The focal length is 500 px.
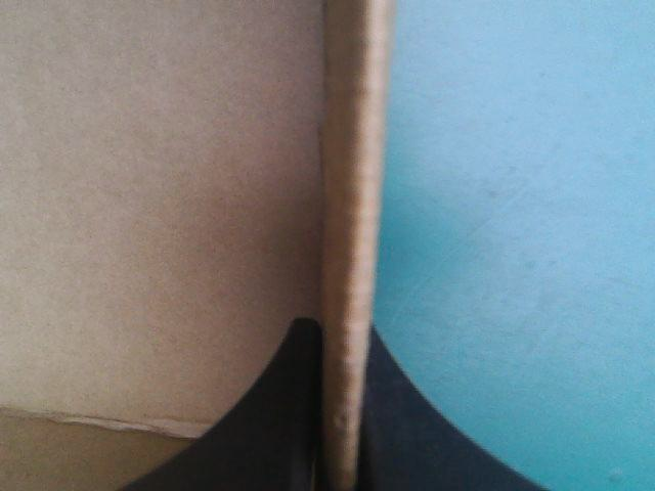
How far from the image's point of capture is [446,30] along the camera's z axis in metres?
0.16

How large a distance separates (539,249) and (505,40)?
7.0cm

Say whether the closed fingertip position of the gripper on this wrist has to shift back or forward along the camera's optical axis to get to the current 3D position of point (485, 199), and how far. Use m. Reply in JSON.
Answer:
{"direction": "forward", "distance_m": 0.051}

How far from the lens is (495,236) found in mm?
175

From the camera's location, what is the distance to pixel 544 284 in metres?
0.18

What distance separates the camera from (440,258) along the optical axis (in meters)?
0.18

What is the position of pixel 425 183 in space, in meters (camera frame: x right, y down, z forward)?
(0.034, -0.013, 0.173)

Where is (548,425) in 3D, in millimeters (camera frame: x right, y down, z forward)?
(81, 74, 186)

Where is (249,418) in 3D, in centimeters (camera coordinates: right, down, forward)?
(-1.2, 3.0, 7.7)

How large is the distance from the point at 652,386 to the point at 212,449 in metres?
0.18

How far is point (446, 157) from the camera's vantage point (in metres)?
0.17

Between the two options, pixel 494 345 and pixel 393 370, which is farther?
pixel 494 345

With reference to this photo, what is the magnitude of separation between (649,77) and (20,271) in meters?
0.22

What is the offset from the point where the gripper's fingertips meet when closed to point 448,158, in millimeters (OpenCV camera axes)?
(40, -54, 49)

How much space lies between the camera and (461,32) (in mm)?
164

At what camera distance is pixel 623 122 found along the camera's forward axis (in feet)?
0.55

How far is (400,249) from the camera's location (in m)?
0.18

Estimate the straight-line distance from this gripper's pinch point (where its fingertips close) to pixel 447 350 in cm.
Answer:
7.5

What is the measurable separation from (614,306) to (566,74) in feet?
0.27

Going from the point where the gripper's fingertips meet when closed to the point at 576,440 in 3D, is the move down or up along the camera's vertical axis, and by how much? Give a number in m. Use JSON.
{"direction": "down", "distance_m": 0.048}

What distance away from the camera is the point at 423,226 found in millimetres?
175

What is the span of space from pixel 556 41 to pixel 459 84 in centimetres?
3.3

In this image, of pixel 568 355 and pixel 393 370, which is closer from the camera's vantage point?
pixel 393 370

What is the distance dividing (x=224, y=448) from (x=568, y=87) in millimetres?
154

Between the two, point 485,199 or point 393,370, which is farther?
point 485,199
